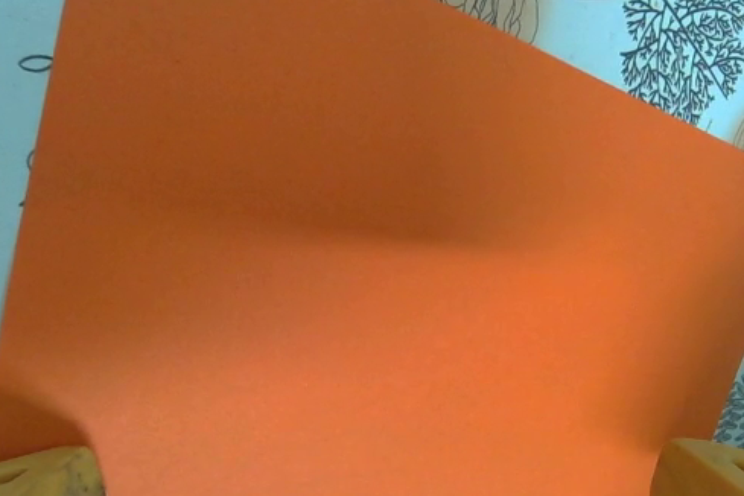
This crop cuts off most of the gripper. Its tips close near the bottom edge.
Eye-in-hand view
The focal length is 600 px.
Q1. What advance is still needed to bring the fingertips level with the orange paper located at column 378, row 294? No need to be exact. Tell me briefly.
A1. Close to 3 cm.

